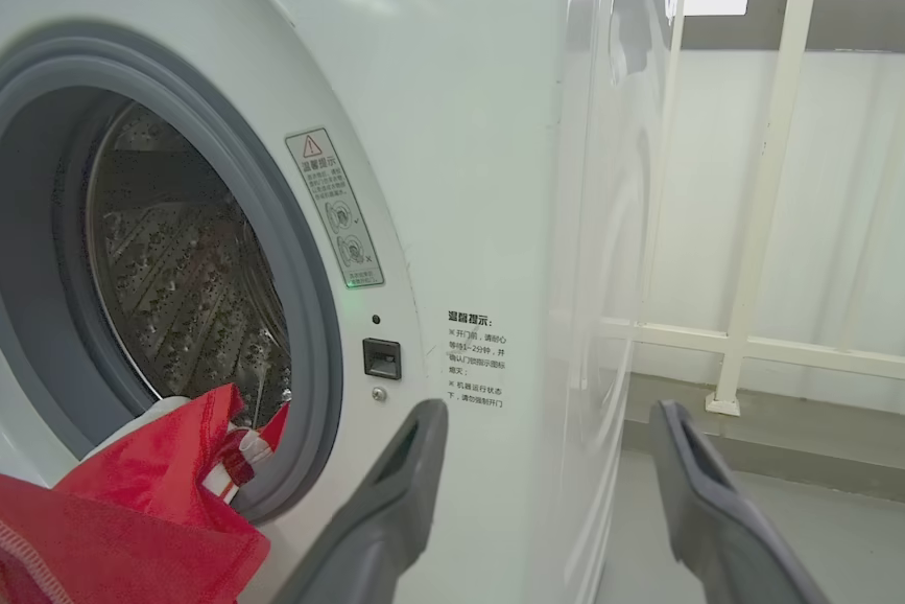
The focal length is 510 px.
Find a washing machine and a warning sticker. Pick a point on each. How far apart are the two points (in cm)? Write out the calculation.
Washing machine: at (265, 173), depth ≈ 27.2 cm
Warning sticker: at (311, 145), depth ≈ 25.7 cm
Gap across the image ≈ 3.2 cm
Depth gap = 27.2 - 25.7 = 1.5 cm
Straight-line distance = sqrt(gap across the image^2 + depth gap^2) = sqrt(3.2^2 + 1.5^2) = 3.5 cm
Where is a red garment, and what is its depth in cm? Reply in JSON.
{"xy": [117, 553], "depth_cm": 22.4}
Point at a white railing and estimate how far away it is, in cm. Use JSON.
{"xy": [734, 344], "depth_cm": 104.3}
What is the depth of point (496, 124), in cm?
20.8
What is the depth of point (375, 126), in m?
0.223
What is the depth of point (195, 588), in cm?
25.0
